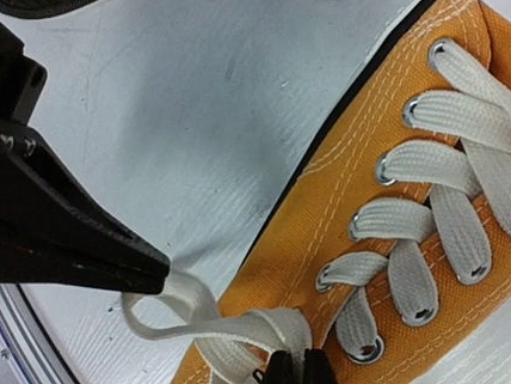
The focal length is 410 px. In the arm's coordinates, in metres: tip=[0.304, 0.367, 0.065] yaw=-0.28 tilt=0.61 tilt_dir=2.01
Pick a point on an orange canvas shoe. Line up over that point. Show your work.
Orange canvas shoe: at (491, 122)
Spot straight below the gripper: (377, 283)
Gap right in the image: about 0.040 m
Gap up in the image: about 0.059 m
Image right, in the arm's axes = (cos(yaw), sin(yaw)) = (cos(-0.28), sin(-0.28)) = (0.961, -0.276)
Image up, in the arm's axes = (-sin(yaw), cos(yaw)) = (0.276, 0.961)
Move = gap right * image right + gap up * image up = 0.040 * (0.961, -0.276) + 0.059 * (0.276, 0.961) = (0.055, 0.046) m
Target = tip + move = (0.304, 0.367) + (0.055, 0.046) = (0.359, 0.413) m
Distance to move = sqrt(0.055^2 + 0.046^2) = 0.072 m
Lined up before the move (within 0.02 m)? 0.072 >= 0.02, so no
